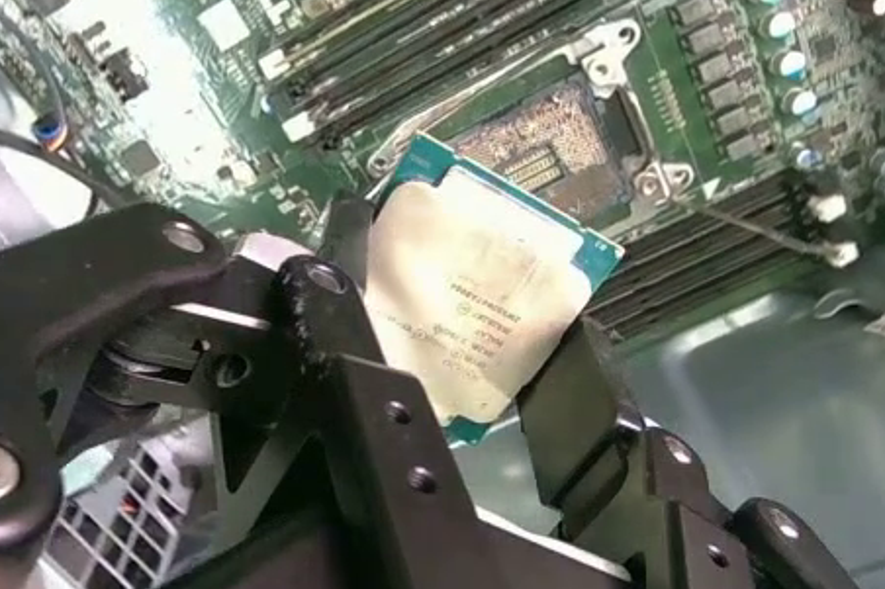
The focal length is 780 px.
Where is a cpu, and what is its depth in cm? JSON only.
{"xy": [480, 288], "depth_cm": 14.3}
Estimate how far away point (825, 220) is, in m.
0.276
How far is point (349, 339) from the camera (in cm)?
10.0
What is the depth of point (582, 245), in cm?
14.1
